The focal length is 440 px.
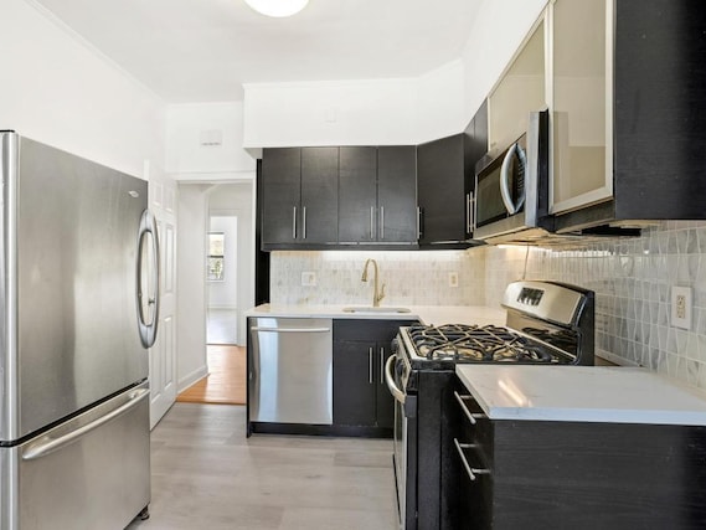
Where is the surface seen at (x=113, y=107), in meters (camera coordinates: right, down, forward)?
(-1.69, -1.11, 3.06)

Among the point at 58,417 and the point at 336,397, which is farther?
the point at 336,397

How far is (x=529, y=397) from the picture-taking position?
114 centimetres

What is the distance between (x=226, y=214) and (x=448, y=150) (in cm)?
460

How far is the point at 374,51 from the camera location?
2947mm

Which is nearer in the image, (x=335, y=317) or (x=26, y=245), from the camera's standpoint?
(x=26, y=245)

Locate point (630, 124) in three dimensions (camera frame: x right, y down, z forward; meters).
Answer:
(0.64, -0.32, 1.03)

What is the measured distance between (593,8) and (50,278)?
186 centimetres

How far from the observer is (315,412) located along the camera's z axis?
321 cm

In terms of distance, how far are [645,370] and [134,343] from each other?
2031mm

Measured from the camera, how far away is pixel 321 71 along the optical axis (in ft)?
10.6

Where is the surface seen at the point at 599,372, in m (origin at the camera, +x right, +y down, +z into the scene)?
(0.77, 0.34, 1.41)

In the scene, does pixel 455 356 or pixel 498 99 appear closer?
pixel 455 356

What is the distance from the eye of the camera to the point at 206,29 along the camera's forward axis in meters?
2.63

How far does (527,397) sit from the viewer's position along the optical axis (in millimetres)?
1141

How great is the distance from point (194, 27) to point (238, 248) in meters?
4.03

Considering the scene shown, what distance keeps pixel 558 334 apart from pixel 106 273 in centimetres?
184

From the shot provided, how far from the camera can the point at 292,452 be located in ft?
9.75

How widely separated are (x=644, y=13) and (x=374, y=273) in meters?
2.77

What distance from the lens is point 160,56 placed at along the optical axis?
298 cm

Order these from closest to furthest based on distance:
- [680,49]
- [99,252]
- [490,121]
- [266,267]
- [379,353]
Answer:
[680,49], [99,252], [490,121], [379,353], [266,267]

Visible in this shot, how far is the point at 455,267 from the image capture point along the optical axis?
362 cm

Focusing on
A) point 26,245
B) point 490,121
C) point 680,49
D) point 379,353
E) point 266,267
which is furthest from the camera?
point 266,267
